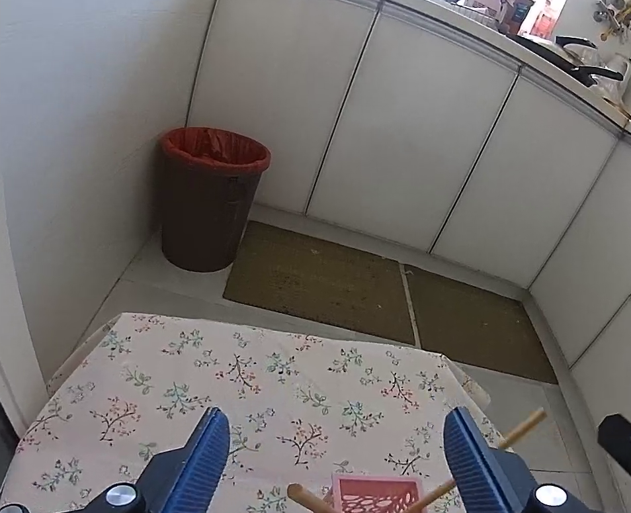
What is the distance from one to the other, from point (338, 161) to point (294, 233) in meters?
0.262

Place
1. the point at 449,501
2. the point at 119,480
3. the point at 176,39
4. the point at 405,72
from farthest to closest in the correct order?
the point at 405,72 > the point at 176,39 > the point at 449,501 > the point at 119,480

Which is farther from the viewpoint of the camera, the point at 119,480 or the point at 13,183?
the point at 13,183

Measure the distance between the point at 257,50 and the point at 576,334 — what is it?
1162 mm

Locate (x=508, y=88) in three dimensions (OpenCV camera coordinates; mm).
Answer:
(500, -468, 942)

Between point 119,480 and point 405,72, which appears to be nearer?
point 119,480

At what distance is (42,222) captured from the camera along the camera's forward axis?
19.54 inches

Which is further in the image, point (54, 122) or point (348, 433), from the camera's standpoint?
point (54, 122)

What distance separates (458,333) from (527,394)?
0.267 m

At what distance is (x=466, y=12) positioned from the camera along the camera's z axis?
122.9cm

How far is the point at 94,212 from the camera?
2.217ft

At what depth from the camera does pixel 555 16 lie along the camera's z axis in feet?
4.049

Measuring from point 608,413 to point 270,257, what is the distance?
992mm

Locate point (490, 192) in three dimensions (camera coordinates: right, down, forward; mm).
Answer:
(507, -199, 1115)

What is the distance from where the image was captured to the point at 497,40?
86.9 cm

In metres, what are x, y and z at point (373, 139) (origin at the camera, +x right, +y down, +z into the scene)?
(0.151, -0.318, 1.063)

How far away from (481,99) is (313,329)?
74.2 cm

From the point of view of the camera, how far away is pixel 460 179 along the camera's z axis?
1104 millimetres

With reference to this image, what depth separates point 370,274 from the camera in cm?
119.7

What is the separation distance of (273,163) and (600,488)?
4.046 ft

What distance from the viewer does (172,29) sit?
2.371ft

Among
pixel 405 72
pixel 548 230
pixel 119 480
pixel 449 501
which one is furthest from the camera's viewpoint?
pixel 548 230

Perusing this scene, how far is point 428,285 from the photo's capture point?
1251 mm
